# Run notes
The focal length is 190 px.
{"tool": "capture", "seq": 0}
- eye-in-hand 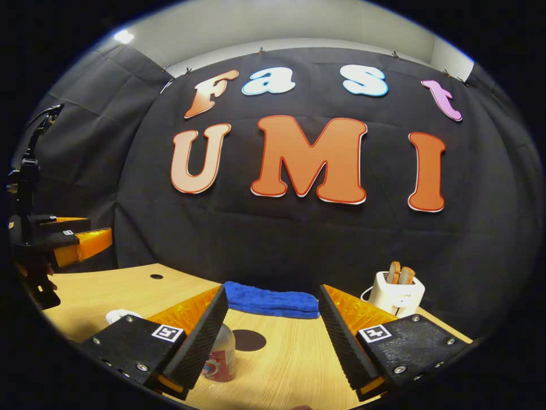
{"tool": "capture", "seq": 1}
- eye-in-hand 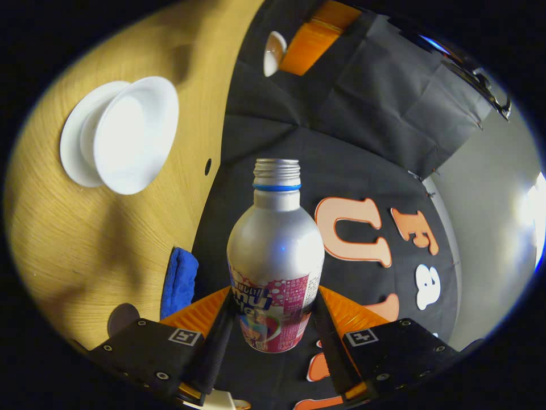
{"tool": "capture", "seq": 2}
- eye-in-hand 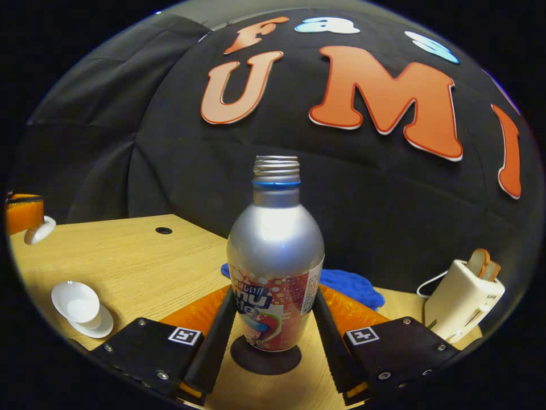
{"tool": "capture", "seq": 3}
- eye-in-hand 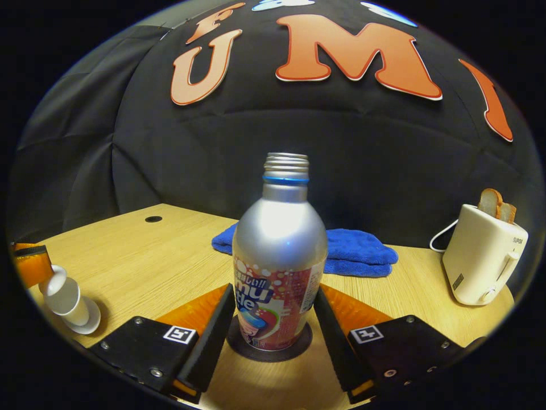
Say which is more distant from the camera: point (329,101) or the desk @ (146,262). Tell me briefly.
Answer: I'd go with point (329,101).
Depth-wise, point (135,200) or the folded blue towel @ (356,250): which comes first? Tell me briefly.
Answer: The folded blue towel @ (356,250) is nearer the lens.
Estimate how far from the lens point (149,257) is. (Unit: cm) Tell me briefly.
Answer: That's 25.8 cm.
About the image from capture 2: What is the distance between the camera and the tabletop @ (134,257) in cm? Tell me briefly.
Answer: It's about 27.8 cm away.
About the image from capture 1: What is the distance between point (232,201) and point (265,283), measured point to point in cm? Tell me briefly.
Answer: roughly 45.0 cm
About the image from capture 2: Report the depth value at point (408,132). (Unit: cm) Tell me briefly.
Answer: Roughly 26.9 cm.
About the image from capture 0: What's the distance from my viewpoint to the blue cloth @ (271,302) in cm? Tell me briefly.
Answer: I'd say 43.9 cm.
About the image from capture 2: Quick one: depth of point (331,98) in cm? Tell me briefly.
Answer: Close to 33.1 cm.
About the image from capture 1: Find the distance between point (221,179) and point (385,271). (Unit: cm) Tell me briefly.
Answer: Just about 64.0 cm.
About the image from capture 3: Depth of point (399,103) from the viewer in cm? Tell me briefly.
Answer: The camera is 23.8 cm from point (399,103).
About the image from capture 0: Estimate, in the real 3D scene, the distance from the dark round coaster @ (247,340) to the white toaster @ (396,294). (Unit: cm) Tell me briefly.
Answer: Roughly 34.0 cm in a straight line.
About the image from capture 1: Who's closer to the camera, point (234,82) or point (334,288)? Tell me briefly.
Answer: It's point (334,288).
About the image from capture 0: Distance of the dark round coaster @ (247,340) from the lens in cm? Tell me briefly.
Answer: Roughly 29.4 cm.
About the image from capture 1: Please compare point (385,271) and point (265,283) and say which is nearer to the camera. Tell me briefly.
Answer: Point (265,283), by the look of it.
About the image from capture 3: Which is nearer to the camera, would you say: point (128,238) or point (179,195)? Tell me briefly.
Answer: Point (128,238) is closer to the camera.
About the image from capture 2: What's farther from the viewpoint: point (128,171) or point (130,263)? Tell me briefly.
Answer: Point (128,171), by depth.
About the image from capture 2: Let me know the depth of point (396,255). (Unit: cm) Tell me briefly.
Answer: About 33.6 cm.
